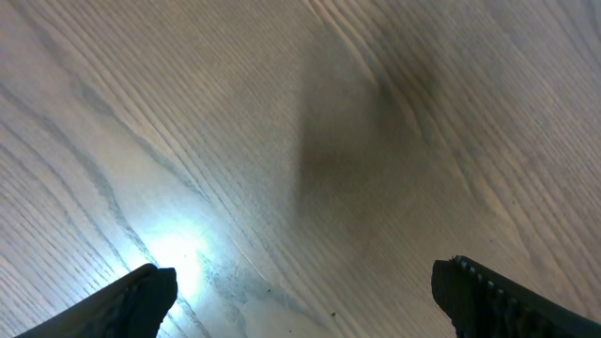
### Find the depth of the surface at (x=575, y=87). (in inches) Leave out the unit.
12.1

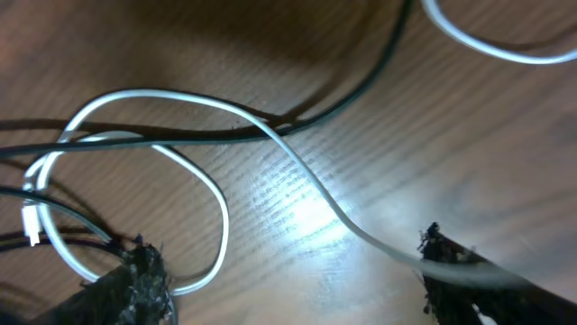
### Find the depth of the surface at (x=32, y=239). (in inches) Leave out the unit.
6.5

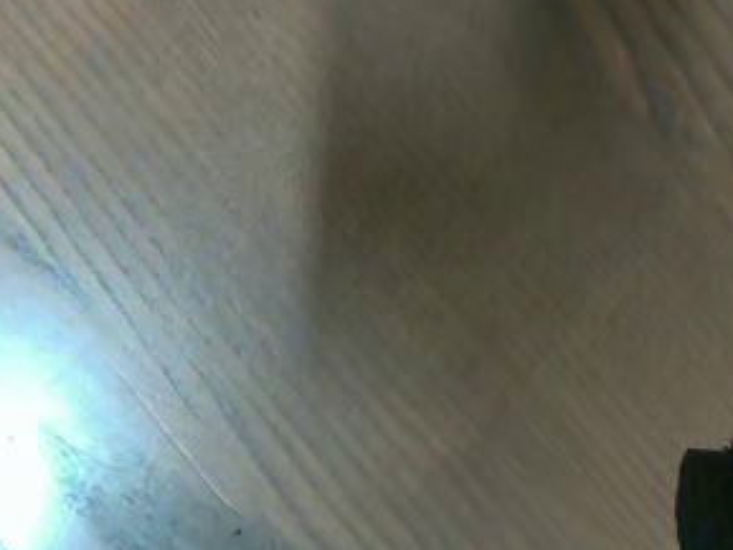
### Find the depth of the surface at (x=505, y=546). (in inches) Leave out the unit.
11.1

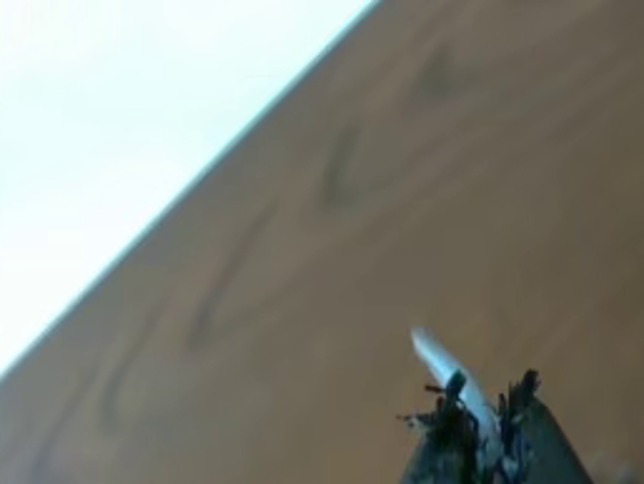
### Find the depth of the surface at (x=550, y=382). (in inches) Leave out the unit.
14.1

